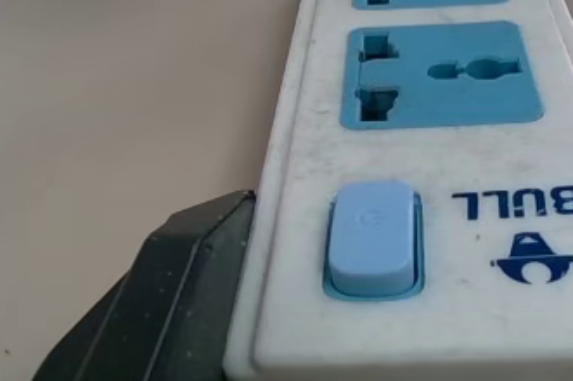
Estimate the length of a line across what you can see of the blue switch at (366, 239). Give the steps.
Physical size ≈ 1.1 cm
Edge pixels: (329, 239), (418, 239)
Size in pixels = 418 - 329 = 89 px
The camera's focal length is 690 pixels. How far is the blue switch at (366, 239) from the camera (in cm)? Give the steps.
Depth = focal length · physical size / size in pixels = 690 · 1.1 / 89 = 8.5 cm
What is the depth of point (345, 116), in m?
0.113
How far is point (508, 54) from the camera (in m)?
0.125
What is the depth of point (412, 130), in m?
0.109
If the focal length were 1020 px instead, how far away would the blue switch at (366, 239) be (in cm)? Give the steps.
Depth = focal length · physical size / size in pixels = 1020 · 1.1 / 89 = 12.6 cm
